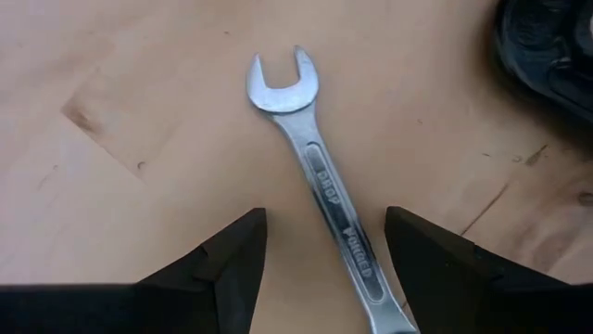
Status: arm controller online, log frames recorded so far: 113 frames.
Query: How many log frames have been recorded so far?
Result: So far, 113 frames have been recorded.
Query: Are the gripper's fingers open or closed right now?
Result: Open
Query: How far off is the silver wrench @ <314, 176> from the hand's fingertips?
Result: 17 mm
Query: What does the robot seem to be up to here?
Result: Picking up a wrench
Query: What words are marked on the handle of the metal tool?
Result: DROP FORGED
